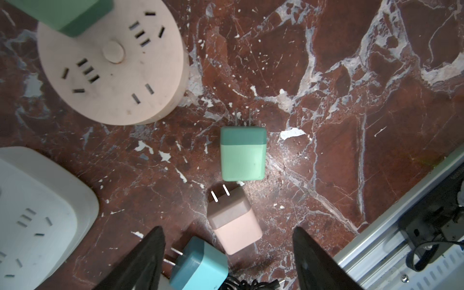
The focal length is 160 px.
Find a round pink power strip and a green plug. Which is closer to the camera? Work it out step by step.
Round pink power strip: pixel (112, 60), depth ≈ 12.1 cm
Green plug: pixel (243, 154), depth ≈ 14.4 cm
Compare the depths: 12.1 < 14.4
Answer: round pink power strip
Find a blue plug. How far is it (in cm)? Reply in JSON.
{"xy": [198, 263], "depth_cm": 15.4}
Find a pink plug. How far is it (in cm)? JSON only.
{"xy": [234, 221], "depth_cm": 15.2}
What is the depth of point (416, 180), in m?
0.200
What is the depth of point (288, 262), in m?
0.196
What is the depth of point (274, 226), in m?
0.187
